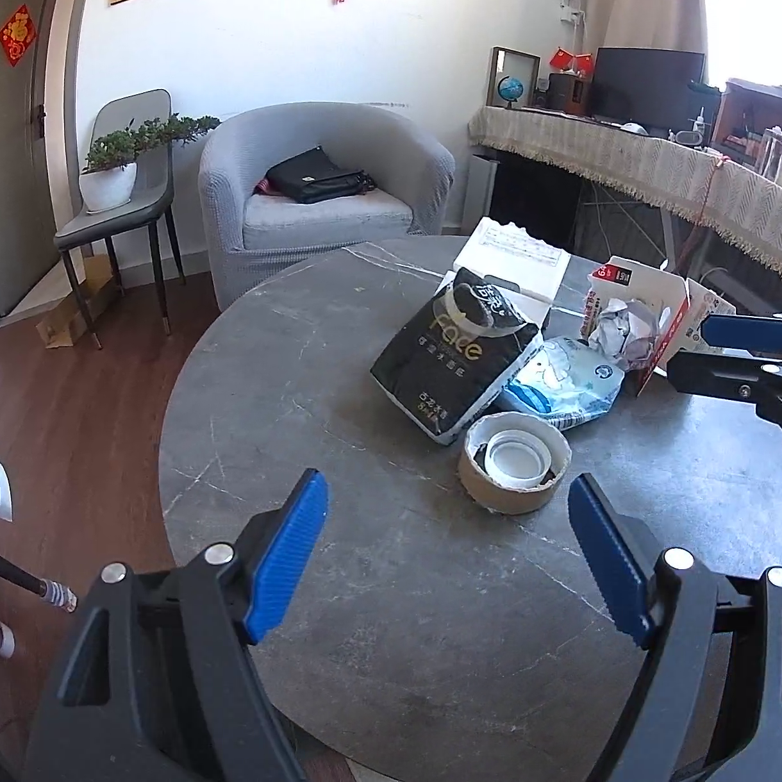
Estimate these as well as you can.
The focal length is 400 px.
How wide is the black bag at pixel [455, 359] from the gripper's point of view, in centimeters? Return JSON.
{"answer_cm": 7.6}

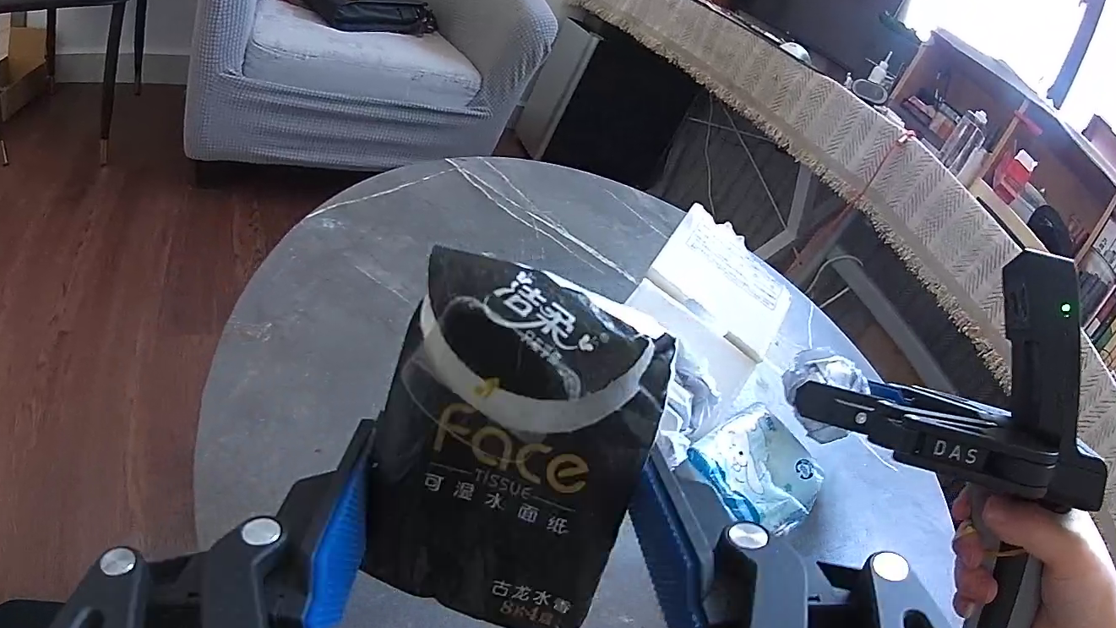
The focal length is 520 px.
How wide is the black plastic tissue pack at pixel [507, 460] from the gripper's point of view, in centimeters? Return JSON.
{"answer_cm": 5.3}

